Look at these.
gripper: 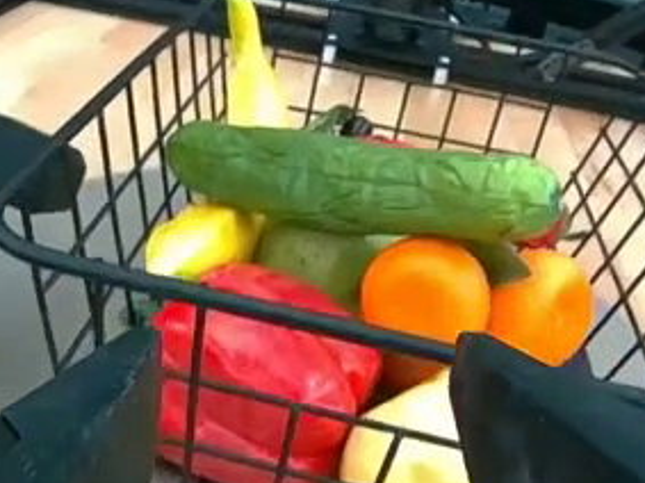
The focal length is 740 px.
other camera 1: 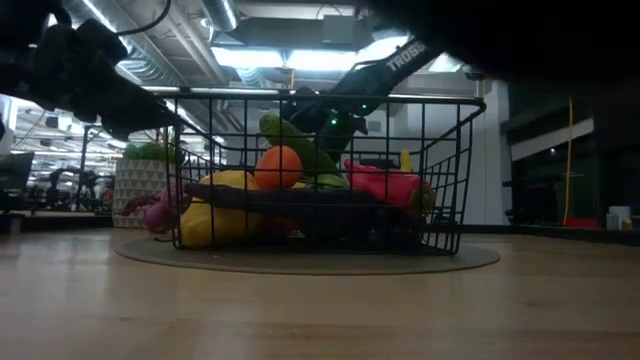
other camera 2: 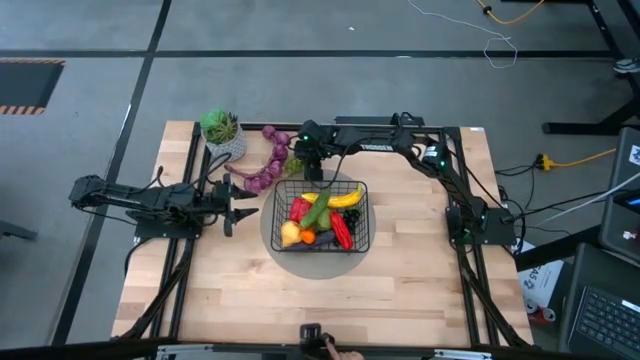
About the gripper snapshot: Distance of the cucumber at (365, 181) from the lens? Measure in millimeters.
approx. 261 millimeters
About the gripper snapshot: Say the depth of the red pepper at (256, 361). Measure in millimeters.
approx. 234 millimeters
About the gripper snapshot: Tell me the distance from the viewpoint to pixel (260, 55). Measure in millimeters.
approx. 383 millimeters
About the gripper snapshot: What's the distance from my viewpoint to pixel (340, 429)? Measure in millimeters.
approx. 238 millimeters
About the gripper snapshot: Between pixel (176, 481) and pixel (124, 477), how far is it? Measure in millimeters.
approx. 197 millimeters
